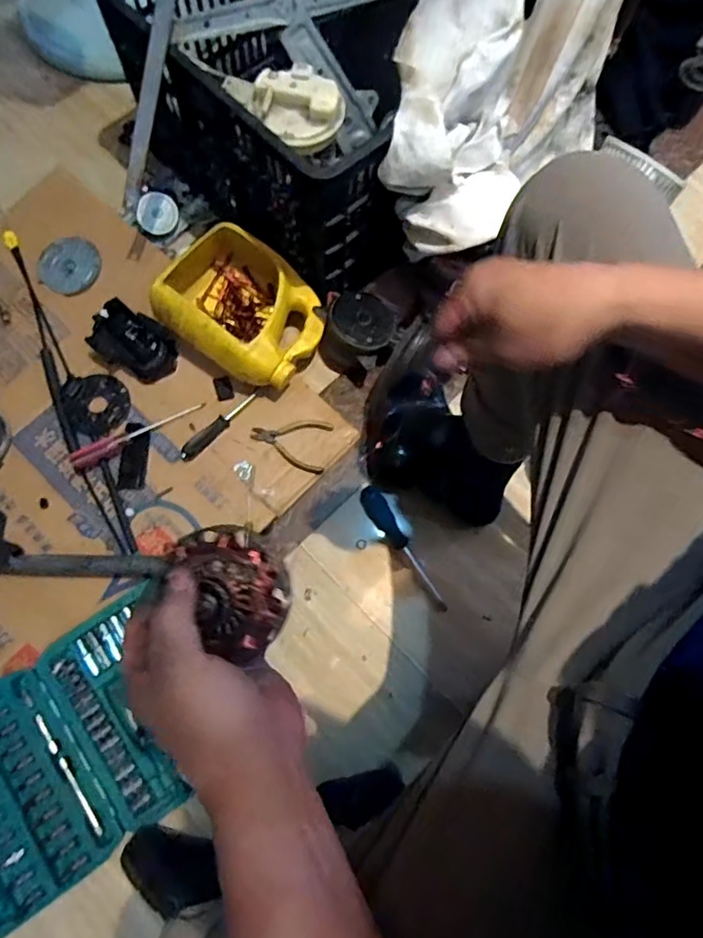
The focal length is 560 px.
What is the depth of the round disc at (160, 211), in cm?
92.7
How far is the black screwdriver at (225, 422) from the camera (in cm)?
82.8
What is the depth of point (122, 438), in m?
0.796
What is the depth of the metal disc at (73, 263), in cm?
91.0
